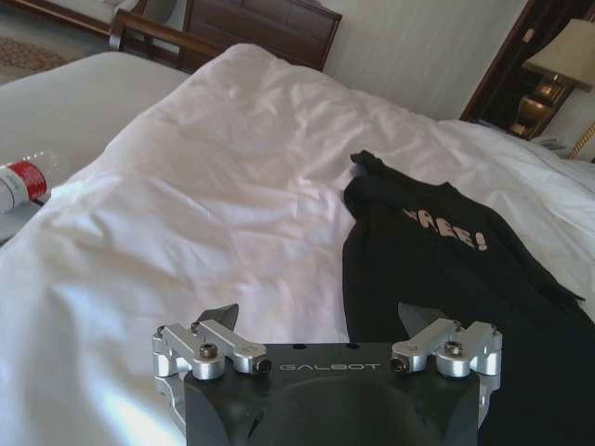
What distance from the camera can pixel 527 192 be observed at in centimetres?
110.5

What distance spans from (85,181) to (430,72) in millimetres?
3732

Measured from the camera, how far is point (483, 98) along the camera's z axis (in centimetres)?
347.3

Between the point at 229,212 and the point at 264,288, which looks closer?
the point at 264,288

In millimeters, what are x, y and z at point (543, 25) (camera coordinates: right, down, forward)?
(2088, -1732, 3110)

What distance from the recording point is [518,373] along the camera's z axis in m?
0.40

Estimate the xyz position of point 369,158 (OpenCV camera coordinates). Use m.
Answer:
(0.138, -0.136, 0.717)

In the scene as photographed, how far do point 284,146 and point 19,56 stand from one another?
7.951 ft

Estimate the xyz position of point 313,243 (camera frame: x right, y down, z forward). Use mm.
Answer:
(19, 20, 466)

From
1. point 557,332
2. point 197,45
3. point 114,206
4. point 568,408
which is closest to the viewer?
point 114,206

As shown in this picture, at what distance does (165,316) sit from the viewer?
0.994 ft

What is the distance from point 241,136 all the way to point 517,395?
0.56 m

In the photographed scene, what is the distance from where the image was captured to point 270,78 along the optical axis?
3.929 ft

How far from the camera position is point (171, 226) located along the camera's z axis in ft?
1.22

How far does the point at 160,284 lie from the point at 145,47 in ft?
11.61

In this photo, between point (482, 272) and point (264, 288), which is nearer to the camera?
point (264, 288)

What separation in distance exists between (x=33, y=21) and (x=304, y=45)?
2099 millimetres

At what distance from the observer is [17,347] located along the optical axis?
0.736 ft

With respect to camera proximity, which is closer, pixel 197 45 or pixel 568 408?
pixel 568 408

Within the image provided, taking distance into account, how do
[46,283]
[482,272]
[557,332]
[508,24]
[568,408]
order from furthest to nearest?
[508,24] → [482,272] → [557,332] → [568,408] → [46,283]

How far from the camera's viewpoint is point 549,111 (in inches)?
93.25

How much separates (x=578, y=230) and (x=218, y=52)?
148.4cm

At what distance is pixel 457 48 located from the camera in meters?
3.39
